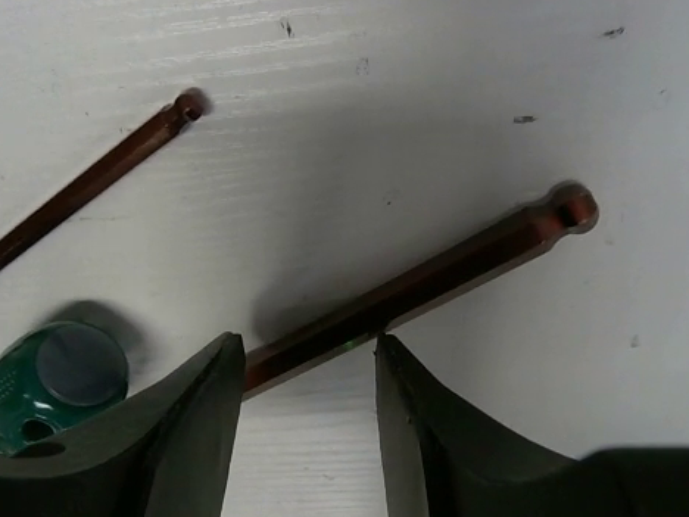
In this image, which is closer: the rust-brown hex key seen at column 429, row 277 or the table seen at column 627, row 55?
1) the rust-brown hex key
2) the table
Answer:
2
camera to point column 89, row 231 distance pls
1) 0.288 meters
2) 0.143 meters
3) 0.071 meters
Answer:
2
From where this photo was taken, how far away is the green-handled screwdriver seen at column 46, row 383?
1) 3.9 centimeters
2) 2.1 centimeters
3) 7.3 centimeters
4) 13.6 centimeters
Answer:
4
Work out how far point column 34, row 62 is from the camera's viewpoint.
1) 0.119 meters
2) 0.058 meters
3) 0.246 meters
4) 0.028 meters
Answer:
1
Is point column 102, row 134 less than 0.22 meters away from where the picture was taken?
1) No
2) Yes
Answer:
2
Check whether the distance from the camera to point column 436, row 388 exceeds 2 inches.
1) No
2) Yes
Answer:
2
